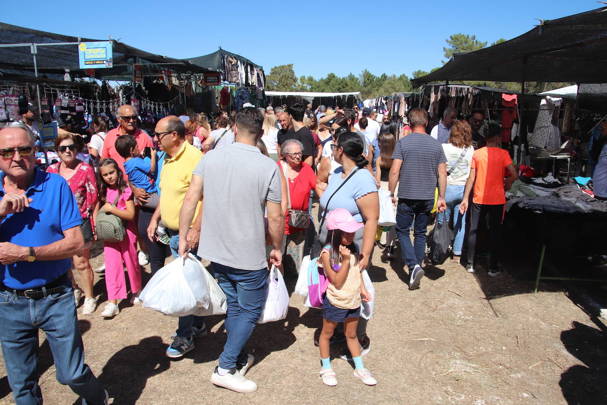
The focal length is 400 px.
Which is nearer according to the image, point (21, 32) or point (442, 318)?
point (442, 318)

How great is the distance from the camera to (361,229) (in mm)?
3434

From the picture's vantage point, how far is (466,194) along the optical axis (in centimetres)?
509

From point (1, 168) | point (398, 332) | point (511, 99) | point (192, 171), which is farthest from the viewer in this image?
point (511, 99)

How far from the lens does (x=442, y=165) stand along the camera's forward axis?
4668mm

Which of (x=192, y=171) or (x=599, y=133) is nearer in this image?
(x=192, y=171)

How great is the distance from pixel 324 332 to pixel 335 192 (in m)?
1.08

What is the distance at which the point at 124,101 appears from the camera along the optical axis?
932 cm

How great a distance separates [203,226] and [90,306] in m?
2.16

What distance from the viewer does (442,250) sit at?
16.0ft

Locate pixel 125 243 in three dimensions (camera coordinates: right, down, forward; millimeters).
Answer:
(-1832, 420, 4156)

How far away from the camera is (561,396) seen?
298 cm

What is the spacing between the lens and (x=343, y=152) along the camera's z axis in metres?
3.28

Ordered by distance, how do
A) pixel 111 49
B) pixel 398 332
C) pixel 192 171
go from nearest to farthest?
pixel 192 171 → pixel 398 332 → pixel 111 49

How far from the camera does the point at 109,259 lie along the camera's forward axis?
13.4 feet

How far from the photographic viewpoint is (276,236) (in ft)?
9.50

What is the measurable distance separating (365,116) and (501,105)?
13.5 feet

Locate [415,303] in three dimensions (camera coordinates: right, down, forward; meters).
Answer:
(1.24, 1.12, 4.47)

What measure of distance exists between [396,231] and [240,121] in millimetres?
2714

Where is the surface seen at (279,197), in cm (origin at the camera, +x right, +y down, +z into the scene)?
(-17, -4, 281)

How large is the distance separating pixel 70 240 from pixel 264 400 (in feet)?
5.59

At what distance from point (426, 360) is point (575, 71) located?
7.23 meters
